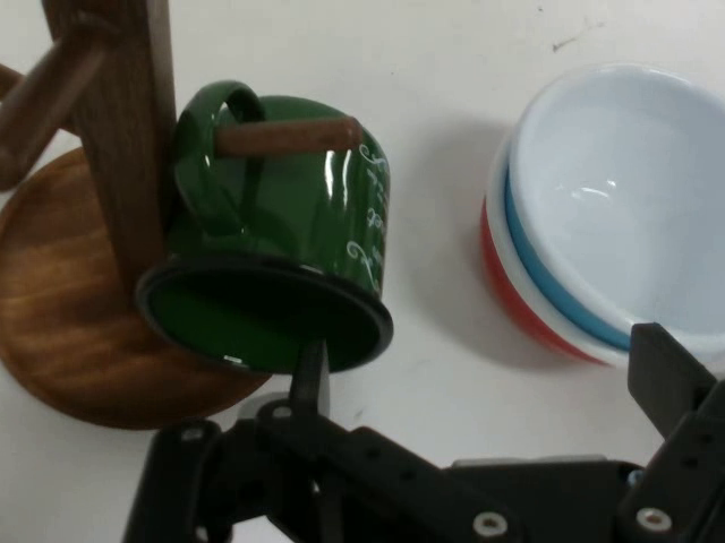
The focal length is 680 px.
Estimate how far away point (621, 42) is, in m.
0.471
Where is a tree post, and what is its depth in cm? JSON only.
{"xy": [120, 125], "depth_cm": 18.6}
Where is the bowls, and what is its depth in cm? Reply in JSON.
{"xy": [568, 295], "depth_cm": 29.0}
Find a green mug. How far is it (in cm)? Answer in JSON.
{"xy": [318, 210], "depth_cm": 22.1}
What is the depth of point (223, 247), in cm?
20.8
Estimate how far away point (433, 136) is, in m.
0.404
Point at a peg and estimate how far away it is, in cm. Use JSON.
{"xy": [288, 137], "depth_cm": 19.5}
